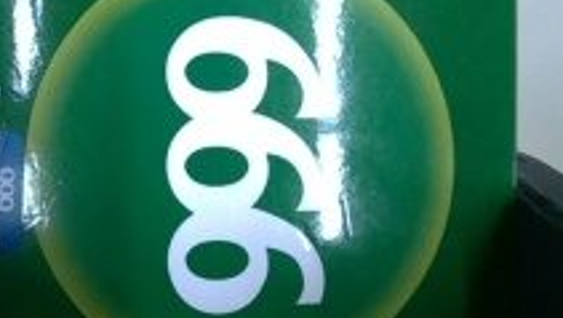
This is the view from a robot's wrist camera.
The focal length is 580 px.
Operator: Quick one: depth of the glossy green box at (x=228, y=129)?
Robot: 7.7 centimeters
